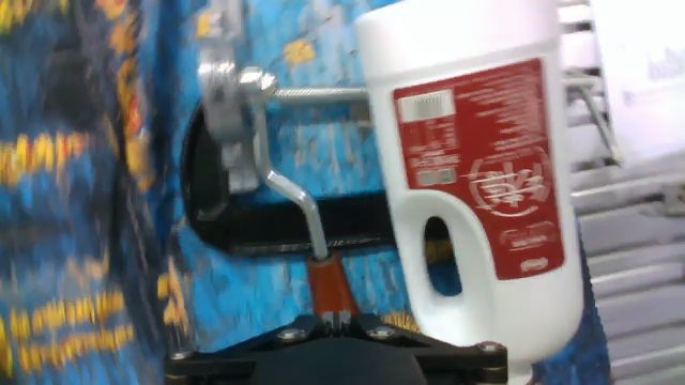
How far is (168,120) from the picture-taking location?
1.320 feet

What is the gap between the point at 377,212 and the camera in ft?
1.35

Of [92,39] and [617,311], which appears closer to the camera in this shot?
[92,39]

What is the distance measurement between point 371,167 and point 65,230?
25.7 centimetres

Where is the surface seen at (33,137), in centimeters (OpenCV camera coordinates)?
(-25.3, -4.1, 39.4)

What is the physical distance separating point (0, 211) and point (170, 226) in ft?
0.45

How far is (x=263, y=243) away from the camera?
0.40 metres

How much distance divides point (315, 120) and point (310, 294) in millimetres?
145

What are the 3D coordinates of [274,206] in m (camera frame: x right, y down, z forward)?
(-0.059, 0.015, 0.397)

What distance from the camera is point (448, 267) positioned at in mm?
401

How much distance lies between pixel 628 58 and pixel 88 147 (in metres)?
0.47

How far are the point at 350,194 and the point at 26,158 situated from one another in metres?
0.27

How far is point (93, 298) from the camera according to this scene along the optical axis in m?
0.40

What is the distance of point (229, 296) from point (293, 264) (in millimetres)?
60

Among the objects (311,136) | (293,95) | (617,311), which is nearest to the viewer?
(293,95)

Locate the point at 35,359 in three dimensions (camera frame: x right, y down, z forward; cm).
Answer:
(-25.4, 14.1, 39.8)

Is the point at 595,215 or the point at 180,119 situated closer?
the point at 180,119

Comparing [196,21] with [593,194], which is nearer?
[196,21]

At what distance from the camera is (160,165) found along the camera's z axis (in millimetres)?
402

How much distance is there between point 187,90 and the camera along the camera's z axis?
15.88 inches

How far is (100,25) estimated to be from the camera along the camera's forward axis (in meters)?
0.40

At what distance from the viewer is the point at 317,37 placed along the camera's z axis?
1.338 ft

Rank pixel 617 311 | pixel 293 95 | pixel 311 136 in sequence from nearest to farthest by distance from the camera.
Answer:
pixel 293 95 < pixel 311 136 < pixel 617 311
